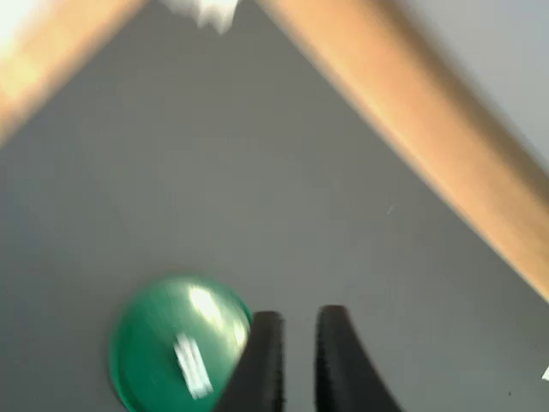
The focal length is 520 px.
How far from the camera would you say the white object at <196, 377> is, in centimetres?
31.6 cm from the camera.

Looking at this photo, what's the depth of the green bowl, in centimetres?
Roughly 31.0 cm.

